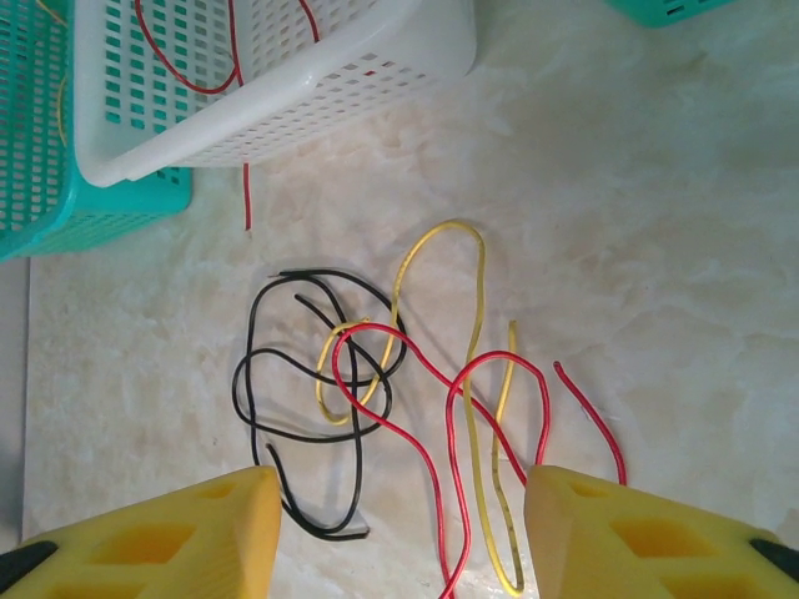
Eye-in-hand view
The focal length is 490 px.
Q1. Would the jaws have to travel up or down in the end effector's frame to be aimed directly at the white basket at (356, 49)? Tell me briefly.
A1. Shift up.

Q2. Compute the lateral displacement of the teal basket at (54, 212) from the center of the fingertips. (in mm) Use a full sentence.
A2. Taken left-right from the claw, the teal basket at (54, 212) is located 224 mm left.

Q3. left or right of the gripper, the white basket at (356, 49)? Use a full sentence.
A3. To line up with the white basket at (356, 49), the gripper must shift left.

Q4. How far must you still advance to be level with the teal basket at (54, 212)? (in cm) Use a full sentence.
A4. Along the tool axis, the teal basket at (54, 212) sits beyond the tool tip by 24.2 cm.

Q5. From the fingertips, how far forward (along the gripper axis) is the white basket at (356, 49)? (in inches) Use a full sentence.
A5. To be level with the white basket at (356, 49), the gripper must still advance 5.0 in.

